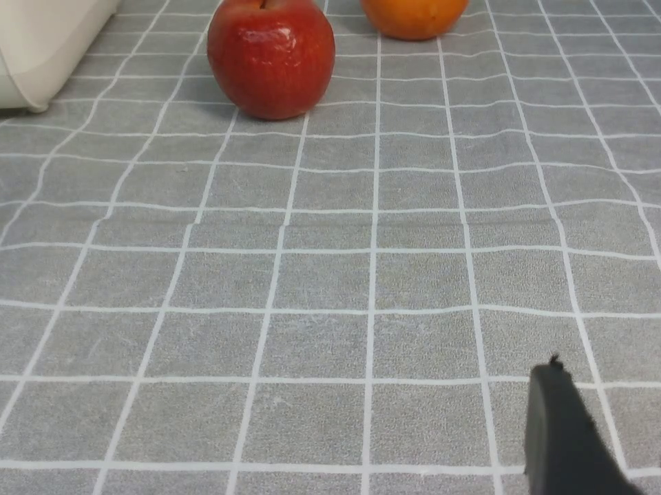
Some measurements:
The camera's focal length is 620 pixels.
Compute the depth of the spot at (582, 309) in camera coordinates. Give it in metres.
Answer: 0.283 m
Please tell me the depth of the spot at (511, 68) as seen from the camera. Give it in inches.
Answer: 18.4 in
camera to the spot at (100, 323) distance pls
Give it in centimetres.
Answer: 29.6 cm
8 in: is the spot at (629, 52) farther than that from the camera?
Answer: Yep
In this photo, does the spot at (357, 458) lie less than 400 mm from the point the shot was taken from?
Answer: Yep
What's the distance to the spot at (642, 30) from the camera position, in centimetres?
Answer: 51.0 cm
